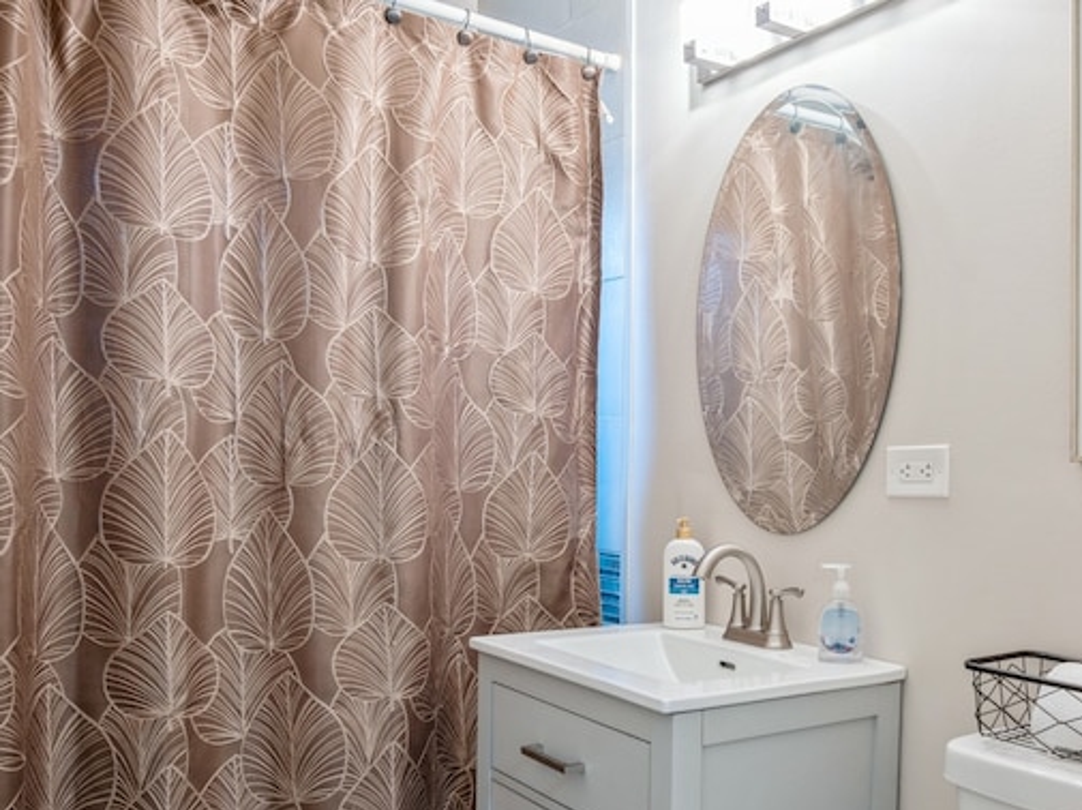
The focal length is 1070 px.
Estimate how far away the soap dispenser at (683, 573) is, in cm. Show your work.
Edges: (683, 517), (683, 629)
Physical size: about 21.4 cm
Apparent size = 629 - 517 = 112 px
Depth = focal length * physical size / apparent size = 1070 * 21.4 / 112 = 204.4 cm
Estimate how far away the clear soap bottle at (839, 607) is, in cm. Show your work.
Edges: (840, 563), (839, 661)
Physical size: about 15.7 cm
Apparent size = sqrt((840 - 839)^2 + (661 - 563)^2) = 98 px
Depth = focal length * physical size / apparent size = 1070 * 15.7 / 98 = 171.4 cm
